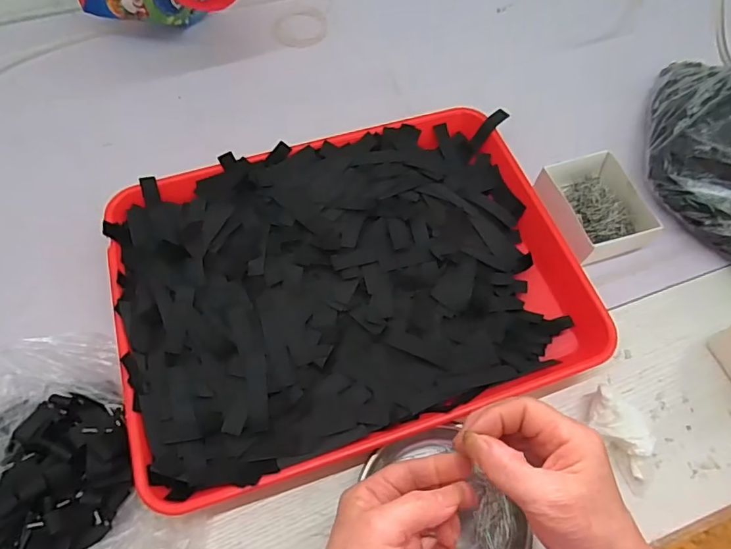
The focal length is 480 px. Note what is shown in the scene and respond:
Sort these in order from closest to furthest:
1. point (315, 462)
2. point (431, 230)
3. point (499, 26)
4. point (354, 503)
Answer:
point (354, 503) → point (315, 462) → point (431, 230) → point (499, 26)

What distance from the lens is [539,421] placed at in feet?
0.934

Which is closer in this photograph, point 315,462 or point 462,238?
point 315,462

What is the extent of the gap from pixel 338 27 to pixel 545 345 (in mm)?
474

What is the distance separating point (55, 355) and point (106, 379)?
0.134 ft

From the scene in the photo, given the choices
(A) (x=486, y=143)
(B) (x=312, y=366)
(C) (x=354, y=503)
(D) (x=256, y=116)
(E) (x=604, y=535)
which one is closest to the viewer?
(E) (x=604, y=535)

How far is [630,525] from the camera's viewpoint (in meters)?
0.265

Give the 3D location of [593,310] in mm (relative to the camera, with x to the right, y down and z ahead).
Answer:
(200, 31, 422)

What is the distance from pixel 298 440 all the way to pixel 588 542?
0.205 meters

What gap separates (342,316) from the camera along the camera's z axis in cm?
41.5

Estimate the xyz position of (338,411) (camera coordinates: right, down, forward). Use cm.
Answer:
(-2.1, 10.9, 38.4)

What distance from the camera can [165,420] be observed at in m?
0.373

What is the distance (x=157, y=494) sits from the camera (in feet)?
1.131

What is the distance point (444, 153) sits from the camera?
0.521 meters

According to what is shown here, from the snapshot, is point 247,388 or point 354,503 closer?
point 354,503

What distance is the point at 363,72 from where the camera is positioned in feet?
1.968

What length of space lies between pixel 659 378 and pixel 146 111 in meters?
0.599

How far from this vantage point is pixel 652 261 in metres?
0.482

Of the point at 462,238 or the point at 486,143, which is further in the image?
the point at 486,143

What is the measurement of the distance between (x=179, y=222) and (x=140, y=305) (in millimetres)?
93

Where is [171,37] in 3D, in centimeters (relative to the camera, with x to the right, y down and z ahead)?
(-24.0, -29.2, 59.3)

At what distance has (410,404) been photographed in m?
0.391

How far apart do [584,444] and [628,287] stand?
256mm
